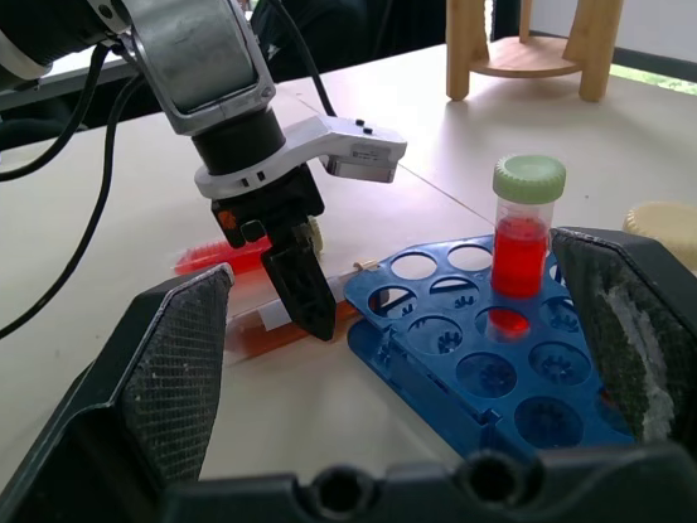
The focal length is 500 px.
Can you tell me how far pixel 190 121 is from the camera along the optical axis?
224 mm

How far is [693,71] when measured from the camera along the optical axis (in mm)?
666

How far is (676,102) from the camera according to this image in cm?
59.6

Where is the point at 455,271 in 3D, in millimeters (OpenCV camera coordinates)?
(61, 6, 277)

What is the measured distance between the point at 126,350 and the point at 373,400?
8.74 inches

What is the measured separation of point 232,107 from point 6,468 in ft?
0.725

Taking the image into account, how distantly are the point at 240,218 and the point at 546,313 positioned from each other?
0.165 metres

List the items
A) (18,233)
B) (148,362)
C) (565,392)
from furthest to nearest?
(18,233) > (565,392) > (148,362)

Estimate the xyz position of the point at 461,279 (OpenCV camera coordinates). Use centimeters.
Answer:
(6.3, 1.0, 27.2)

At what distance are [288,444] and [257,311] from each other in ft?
0.258

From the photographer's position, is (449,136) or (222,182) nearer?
(222,182)

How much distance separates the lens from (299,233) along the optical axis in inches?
10.56

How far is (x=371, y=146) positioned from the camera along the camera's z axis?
0.259 meters

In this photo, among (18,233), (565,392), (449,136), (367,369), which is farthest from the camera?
(449,136)

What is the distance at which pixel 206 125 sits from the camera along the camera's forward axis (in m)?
0.227

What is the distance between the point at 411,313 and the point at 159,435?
20.0 centimetres

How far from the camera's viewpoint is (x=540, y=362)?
0.226 metres

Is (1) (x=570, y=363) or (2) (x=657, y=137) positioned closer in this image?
(1) (x=570, y=363)

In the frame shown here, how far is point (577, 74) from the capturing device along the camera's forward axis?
0.691m

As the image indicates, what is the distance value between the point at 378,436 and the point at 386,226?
0.201 m

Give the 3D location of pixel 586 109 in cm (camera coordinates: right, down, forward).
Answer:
(29.4, -18.8, 59.6)

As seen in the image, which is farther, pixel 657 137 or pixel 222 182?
pixel 657 137

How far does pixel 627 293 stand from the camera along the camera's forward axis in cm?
7.2
